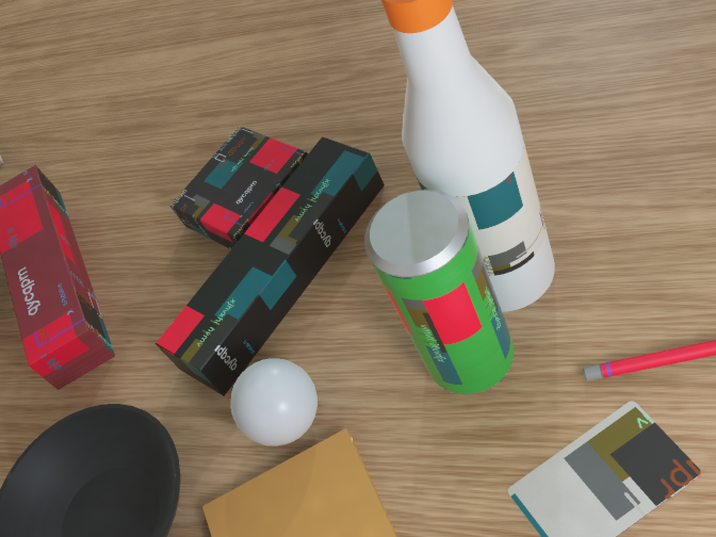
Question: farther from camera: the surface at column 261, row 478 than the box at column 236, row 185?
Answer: no

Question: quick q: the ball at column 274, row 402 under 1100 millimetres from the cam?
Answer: yes

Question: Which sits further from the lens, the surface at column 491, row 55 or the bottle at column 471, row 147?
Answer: the surface at column 491, row 55

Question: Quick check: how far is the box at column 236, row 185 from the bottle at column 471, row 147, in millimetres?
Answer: 255 millimetres

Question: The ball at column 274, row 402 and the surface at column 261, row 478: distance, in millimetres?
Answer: 54 millimetres

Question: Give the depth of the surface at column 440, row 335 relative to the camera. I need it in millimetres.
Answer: 486 millimetres

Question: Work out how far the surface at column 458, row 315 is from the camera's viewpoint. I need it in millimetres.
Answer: 474 millimetres

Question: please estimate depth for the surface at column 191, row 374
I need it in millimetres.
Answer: 606 millimetres

